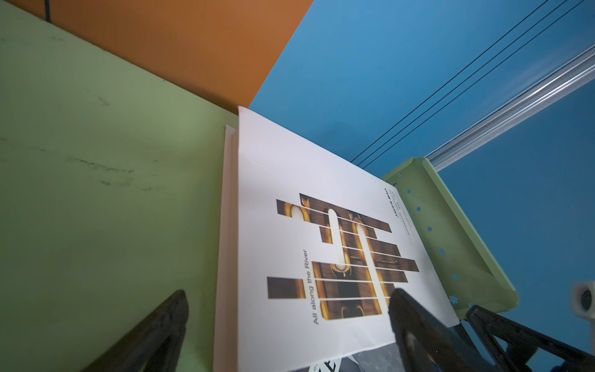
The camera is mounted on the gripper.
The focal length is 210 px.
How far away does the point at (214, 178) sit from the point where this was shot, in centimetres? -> 16.0 centimetres
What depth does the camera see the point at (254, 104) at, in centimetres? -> 31.7 centimetres
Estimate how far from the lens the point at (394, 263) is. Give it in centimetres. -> 21.2 centimetres
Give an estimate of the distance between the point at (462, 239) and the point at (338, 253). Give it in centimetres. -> 19.8 centimetres
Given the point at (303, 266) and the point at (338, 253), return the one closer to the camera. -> the point at (303, 266)
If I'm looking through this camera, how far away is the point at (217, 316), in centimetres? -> 11.1 centimetres
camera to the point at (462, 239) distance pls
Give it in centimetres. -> 25.7 centimetres
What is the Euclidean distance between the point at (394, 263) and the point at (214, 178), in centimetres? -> 19.1 centimetres
